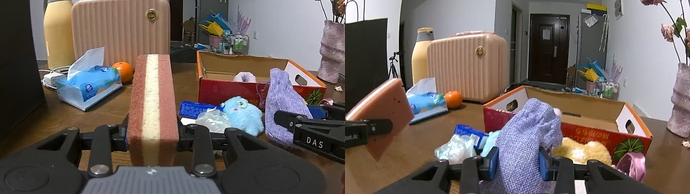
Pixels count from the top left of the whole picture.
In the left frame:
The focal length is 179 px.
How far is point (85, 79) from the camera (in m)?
0.36
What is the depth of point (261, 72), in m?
0.51
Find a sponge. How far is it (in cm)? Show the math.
Location: (152, 102)
Edges: (128, 110), (175, 109)
Apparent span = sqrt((175 - 128)**2 + (110 - 109)**2) = 47 px
Real span ~ 3.1 cm
Depth = focal length * real span / apparent span = 179 * 3.1 / 47 = 11.8 cm
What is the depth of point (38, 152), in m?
0.06
